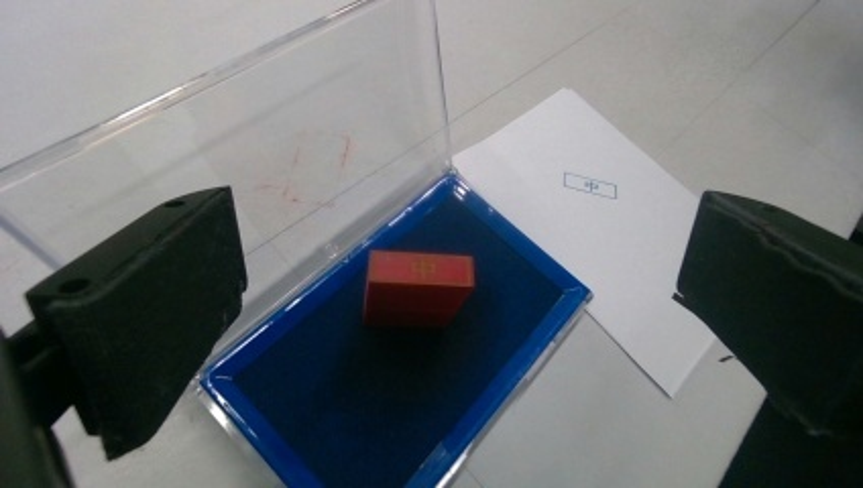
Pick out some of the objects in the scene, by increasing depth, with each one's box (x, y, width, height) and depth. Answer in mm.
- red stamp block: [364, 250, 110, 77]; 135 mm
- blue ink pad: [199, 175, 391, 313]; 152 mm
- white paper sheet: [454, 89, 260, 307]; 235 mm

